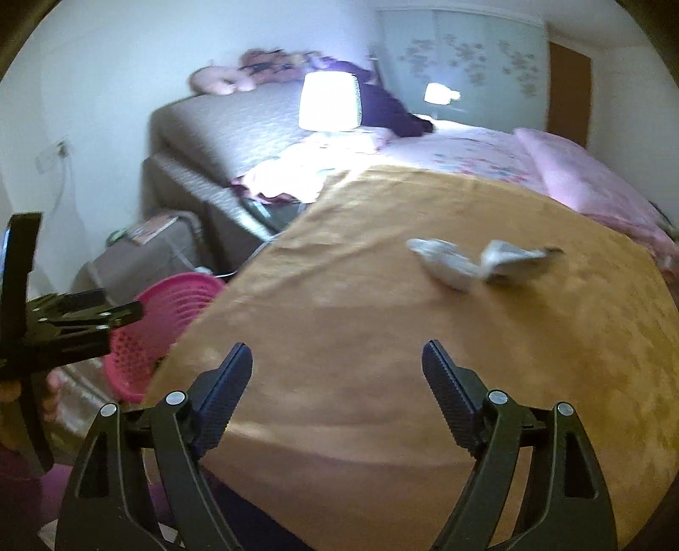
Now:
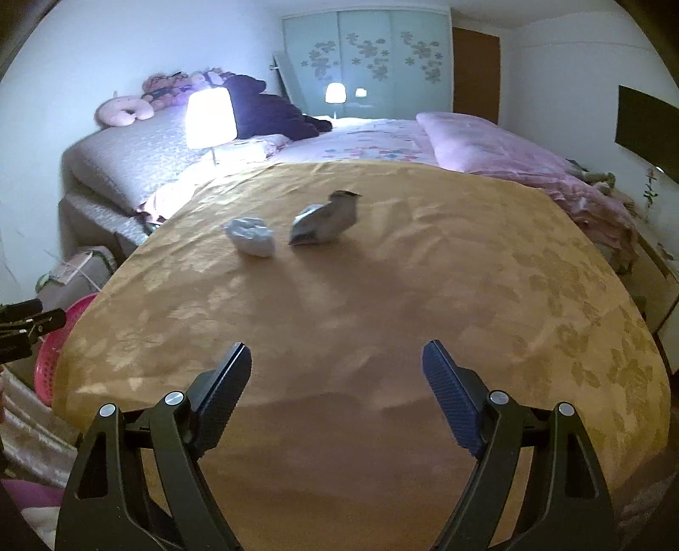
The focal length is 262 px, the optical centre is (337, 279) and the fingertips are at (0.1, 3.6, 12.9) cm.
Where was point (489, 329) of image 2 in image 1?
[624, 393]
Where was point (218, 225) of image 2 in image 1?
[388, 235]
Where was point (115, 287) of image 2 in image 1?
[257, 286]
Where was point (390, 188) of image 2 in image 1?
[544, 228]
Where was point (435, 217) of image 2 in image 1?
[587, 273]
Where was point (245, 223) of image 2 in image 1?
[447, 249]
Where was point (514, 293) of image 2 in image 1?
[637, 362]
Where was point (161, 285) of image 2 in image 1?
[336, 299]
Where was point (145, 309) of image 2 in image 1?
[319, 328]
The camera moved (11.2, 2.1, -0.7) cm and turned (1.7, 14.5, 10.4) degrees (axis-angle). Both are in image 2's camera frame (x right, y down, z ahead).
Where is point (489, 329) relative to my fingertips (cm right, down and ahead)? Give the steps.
Same point in image 1: (624, 393)
Lens distortion: too large to triangulate
Estimated depth: about 15.2 cm
Right of the camera: about 10.2 cm
Down from the camera: about 3.4 cm
Offset = (right, down, depth) - fingertips = (10.2, 3.4, 15.2) - (0.1, 3.6, 12.9) = (10.1, -0.2, 2.3) cm
Between the fingers? no
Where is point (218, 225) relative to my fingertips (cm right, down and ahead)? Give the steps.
Same point in image 1: (388, 235)
Lens distortion: too large to triangulate
Estimated depth: about 27.0 cm
Right of the camera: about -13.4 cm
Down from the camera: about -6.0 cm
Offset = (right, down, depth) - fingertips = (-13.4, -6.0, 27.0) - (0.1, 3.6, 12.9) = (-13.5, -9.6, 14.1) cm
Between the fingers? no
